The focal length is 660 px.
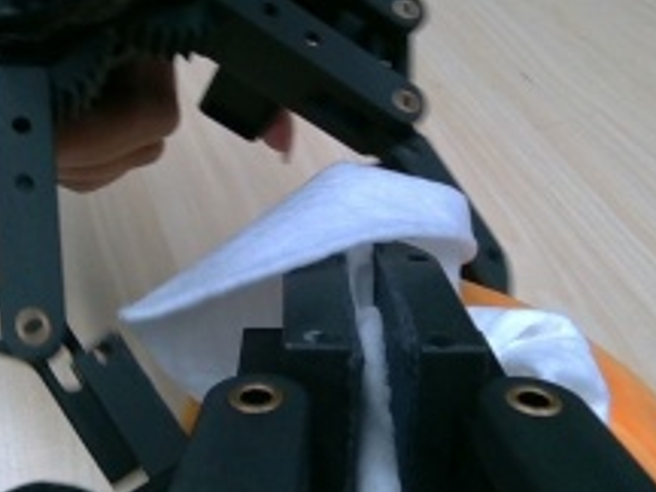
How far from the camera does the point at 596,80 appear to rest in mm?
411

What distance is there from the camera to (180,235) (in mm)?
285

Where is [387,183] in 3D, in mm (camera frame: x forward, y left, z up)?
(119, -10, 11)

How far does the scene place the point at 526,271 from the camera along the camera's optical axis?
0.30m

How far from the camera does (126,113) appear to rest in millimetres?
165

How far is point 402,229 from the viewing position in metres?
0.11

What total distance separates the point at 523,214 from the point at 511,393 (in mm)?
263

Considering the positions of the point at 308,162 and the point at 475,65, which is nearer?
the point at 308,162

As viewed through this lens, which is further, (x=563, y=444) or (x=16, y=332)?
(x=16, y=332)

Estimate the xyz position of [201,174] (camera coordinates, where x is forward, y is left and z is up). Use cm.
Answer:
(31.2, 6.1, 3.4)

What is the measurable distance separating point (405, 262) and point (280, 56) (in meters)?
0.06

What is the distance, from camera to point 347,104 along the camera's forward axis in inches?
5.58

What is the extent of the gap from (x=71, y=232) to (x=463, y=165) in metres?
0.19

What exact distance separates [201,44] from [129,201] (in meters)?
0.17

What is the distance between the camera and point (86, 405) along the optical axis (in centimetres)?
10.9

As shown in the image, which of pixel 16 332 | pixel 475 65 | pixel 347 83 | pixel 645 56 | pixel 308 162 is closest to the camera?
pixel 16 332

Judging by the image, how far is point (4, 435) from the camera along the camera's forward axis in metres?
0.21
